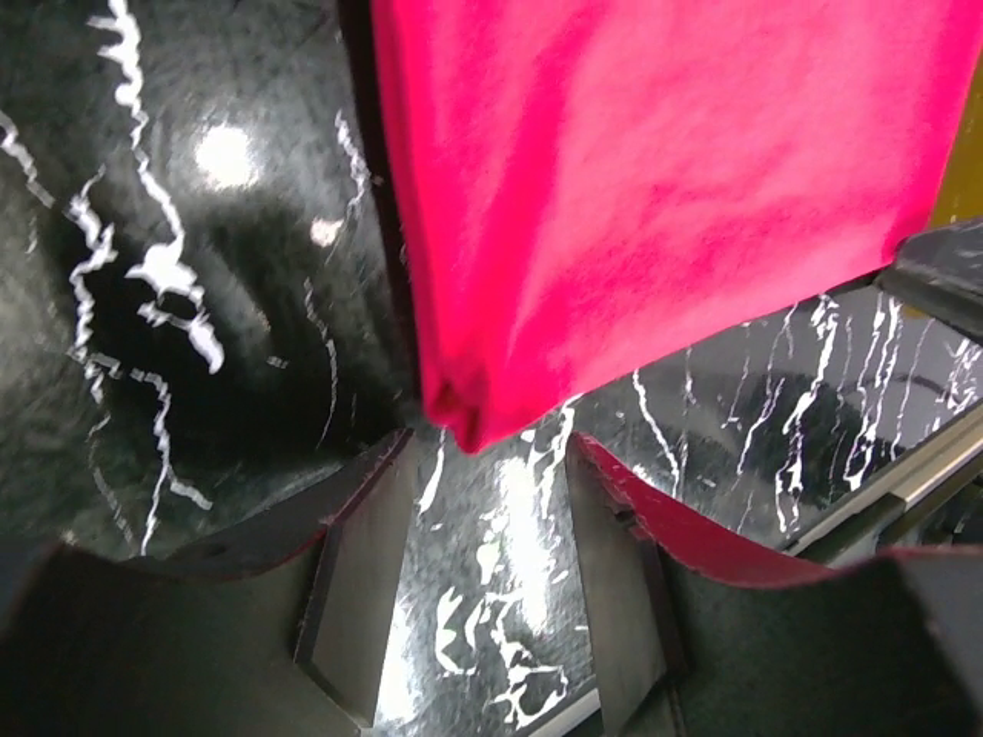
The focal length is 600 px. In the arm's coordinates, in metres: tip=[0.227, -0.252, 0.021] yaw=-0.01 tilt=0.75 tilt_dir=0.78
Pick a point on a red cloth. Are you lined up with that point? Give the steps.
Red cloth: at (630, 177)
Where the gripper would land if it went straight down: (484, 450)
Error right in the image ≈ 0.039 m
Error up in the image ≈ 0.065 m
Image right, in the arm's axes = (cos(yaw), sin(yaw)) = (cos(-0.01), sin(-0.01)) = (1.000, -0.010)
Image up, in the arm's axes = (-sin(yaw), cos(yaw)) = (0.010, 1.000)
Move = error right × image right + error up × image up = 0.039 × (1.000, -0.010) + 0.065 × (0.010, 1.000) = (0.040, 0.065) m
Goal = tip + move = (0.227, -0.252) + (0.040, 0.065) = (0.267, -0.187) m
Distance to move = √(0.040² + 0.065²) = 0.076 m
Lined up (within 0.02 m)? 0.076 ≥ 0.02, so no
